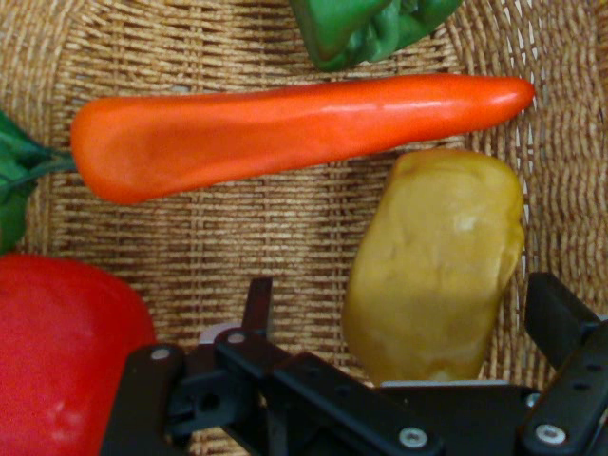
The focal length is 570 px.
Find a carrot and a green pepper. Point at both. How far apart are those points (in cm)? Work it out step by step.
Carrot: pixel (285, 127), depth ≈ 21.6 cm
Green pepper: pixel (366, 29), depth ≈ 21.0 cm
Difference across the image ≈ 4.5 cm
Depth difference = 21.6 − 21.0 = 0.6 cm
Distance = √(difference across the image² + depth difference²) = √(4.5² + 0.6²) = 4.5 cm
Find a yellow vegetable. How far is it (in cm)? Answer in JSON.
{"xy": [437, 262], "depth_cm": 19.2}
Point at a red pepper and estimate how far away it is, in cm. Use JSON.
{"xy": [56, 351], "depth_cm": 17.9}
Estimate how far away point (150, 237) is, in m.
0.244
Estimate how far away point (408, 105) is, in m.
0.217
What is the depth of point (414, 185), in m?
0.199
